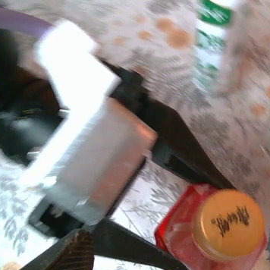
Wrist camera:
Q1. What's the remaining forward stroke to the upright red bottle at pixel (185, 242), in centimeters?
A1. About 5.4 cm along the axis.

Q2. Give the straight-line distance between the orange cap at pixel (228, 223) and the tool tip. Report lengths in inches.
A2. About 1.5 in straight-line.

